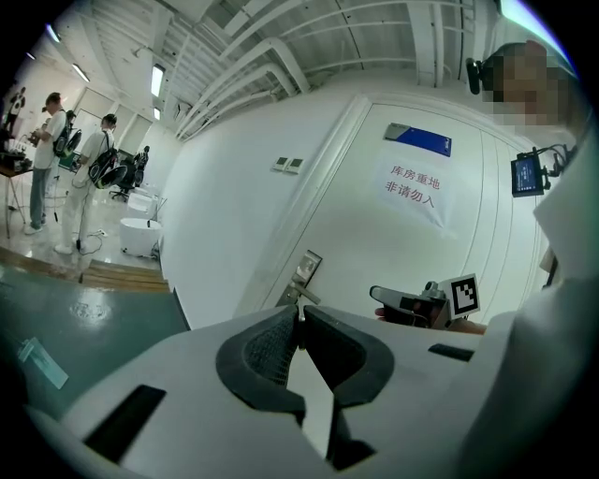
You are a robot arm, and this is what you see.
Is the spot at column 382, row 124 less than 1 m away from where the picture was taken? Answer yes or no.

Yes.

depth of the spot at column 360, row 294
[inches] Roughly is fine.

17 in.

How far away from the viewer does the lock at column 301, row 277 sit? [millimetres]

537 mm.

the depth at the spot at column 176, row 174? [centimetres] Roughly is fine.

270 cm.

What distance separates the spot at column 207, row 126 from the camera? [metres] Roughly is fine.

2.39 m.

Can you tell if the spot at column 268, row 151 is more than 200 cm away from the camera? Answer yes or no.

No.

